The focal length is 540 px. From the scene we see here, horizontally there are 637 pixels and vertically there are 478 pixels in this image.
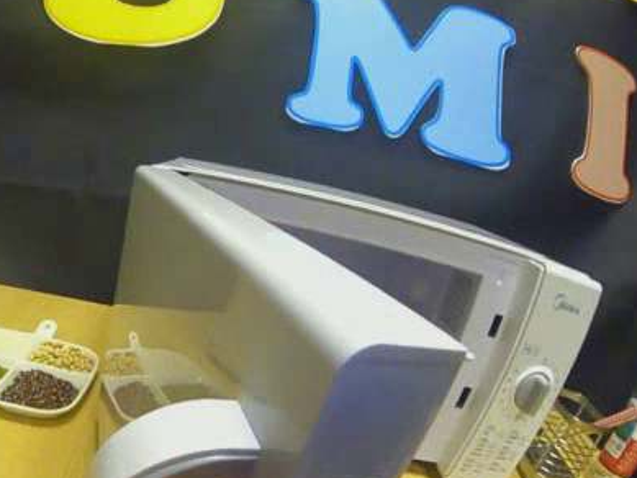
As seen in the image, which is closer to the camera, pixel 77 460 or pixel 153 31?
pixel 77 460

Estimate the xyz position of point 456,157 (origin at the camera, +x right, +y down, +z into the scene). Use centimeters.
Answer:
(22.0, -14.5, 80.1)

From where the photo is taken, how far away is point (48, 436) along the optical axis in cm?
35.6

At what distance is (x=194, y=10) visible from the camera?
72.8cm

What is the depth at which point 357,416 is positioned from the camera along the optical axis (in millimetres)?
98

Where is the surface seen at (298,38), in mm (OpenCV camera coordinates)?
(3, -338, 759)

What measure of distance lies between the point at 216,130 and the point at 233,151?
42 millimetres

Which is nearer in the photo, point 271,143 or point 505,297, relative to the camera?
point 505,297

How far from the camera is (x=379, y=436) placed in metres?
0.102

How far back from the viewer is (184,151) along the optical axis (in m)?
0.752

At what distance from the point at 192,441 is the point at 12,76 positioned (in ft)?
2.559

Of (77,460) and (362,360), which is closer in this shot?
(362,360)

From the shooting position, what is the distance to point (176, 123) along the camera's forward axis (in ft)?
2.444

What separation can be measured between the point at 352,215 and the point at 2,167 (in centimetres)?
57.4

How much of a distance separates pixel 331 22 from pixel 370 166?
252 mm

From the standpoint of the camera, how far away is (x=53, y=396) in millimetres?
411

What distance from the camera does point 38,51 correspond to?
2.254ft

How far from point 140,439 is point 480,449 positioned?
0.423 m

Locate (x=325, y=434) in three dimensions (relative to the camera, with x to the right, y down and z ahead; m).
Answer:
(0.003, 0.041, 0.096)

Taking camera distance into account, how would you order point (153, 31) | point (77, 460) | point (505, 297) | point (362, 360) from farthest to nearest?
point (153, 31), point (505, 297), point (77, 460), point (362, 360)

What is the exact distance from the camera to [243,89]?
756 mm

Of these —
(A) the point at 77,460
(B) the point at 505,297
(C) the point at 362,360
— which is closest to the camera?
(C) the point at 362,360

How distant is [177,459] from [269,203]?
29.1cm
